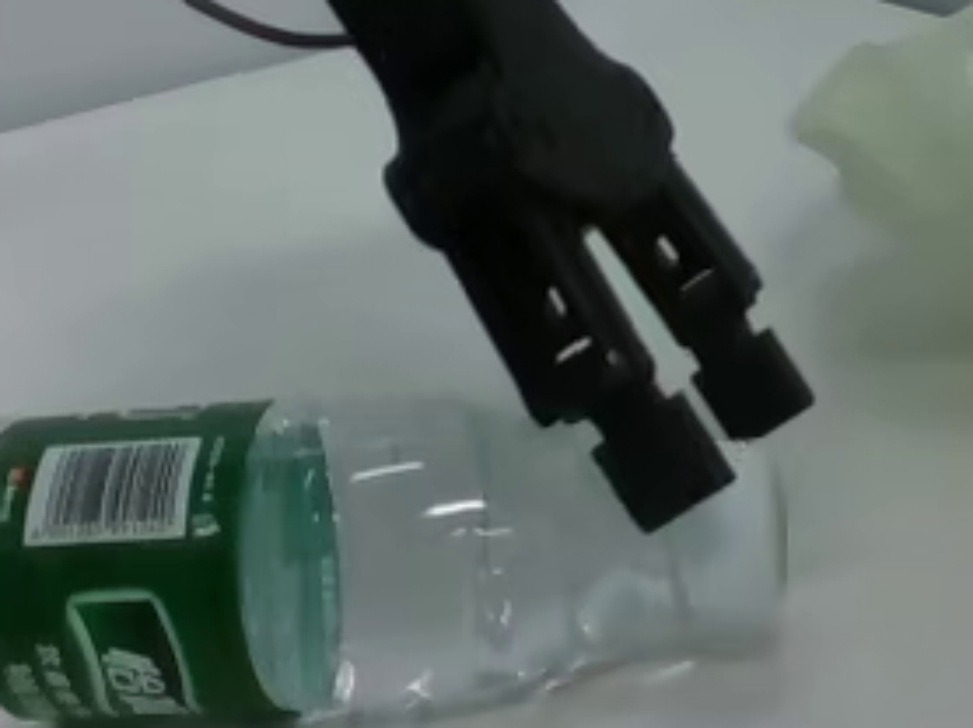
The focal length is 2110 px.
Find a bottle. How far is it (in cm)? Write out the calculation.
Position in the image: (292, 561)
Edges: (308, 402), (317, 717)
Size in pixels = sqrt((317 - 308)^2 + (717 - 402)^2) = 315 px
Actual size: about 6.1 cm
Depth = focal length * actual size / size in pixels = 2110 * 6.1 / 315 = 40.9 cm
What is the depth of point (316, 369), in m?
0.582
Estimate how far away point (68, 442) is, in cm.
41.7
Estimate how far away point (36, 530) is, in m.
0.402
